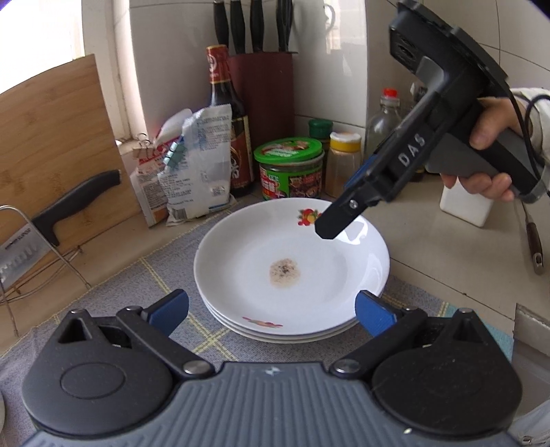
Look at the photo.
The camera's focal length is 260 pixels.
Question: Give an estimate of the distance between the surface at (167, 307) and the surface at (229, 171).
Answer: around 27.3 cm

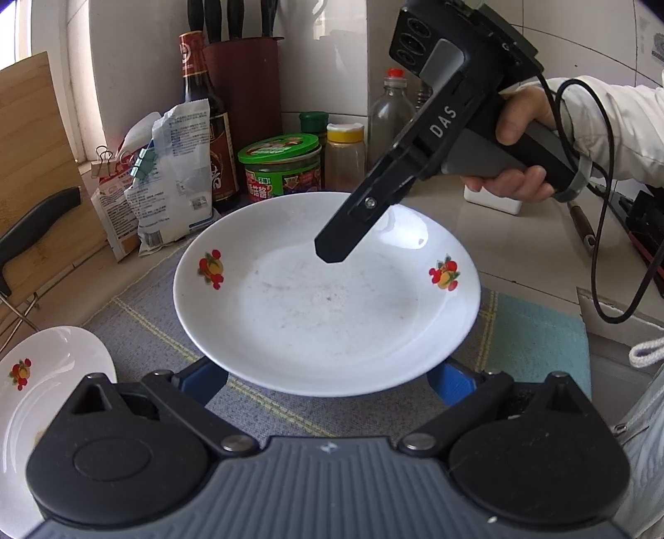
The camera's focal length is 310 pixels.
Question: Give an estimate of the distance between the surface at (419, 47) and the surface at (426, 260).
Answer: around 15.1 cm

